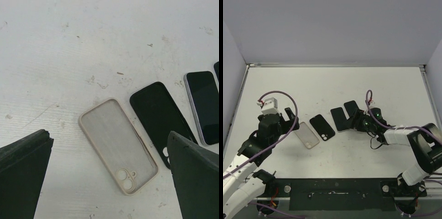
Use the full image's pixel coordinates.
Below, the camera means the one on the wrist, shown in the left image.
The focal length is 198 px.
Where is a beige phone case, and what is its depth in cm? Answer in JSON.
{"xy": [118, 145], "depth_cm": 32.4}
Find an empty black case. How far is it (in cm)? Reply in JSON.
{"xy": [159, 114], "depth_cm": 35.4}
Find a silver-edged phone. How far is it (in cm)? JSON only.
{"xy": [206, 106], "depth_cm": 38.3}
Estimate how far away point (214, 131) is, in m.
0.376
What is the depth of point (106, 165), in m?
0.306
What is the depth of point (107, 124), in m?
0.326
